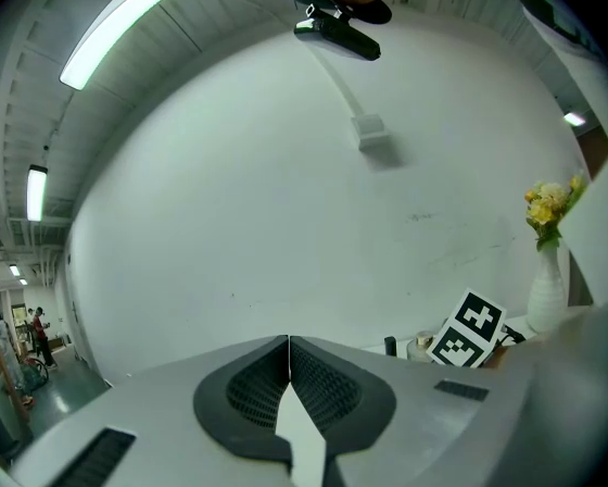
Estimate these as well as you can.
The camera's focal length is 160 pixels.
What depth would a depth sensor at the camera report for the spot at pixel (321, 211) in m?
approx. 0.436 m

What depth would a depth sensor at the camera report for the spot at pixel (205, 221) in m?
approx. 0.492 m

What depth would a depth sensor at the camera report for the spot at pixel (178, 281) in m?
approx. 0.498 m

What depth would a depth sensor at the camera report for the spot at pixel (423, 137) in m?
approx. 0.408 m

What depth would a depth sensor at the camera report for the spot at pixel (144, 201) in m?
approx. 0.564 m

What depth would a depth sensor at the camera report for the spot at pixel (229, 338) in m?
approx. 0.448 m

